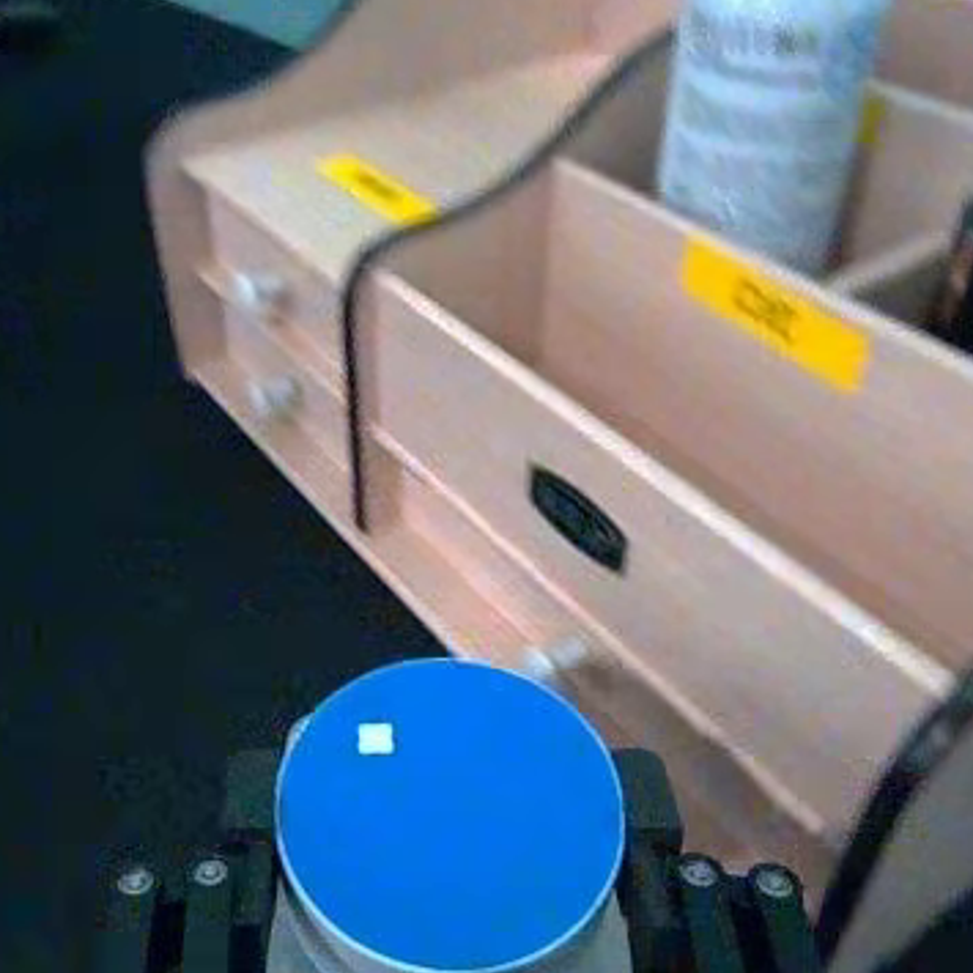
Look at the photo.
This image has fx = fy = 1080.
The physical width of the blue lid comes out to 45 millimetres.
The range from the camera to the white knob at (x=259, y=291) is 317 millimetres.
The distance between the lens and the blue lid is 142 millimetres.
